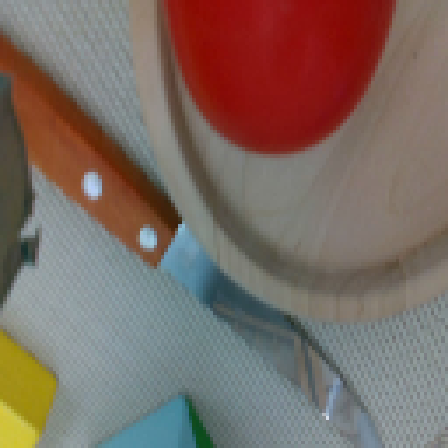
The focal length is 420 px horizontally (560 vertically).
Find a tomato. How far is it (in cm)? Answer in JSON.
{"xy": [271, 75], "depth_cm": 8.4}
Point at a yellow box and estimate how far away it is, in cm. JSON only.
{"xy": [26, 390], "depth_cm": 15.9}
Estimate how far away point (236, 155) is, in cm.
13.0
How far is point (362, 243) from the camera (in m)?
0.14
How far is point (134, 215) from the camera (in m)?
0.14
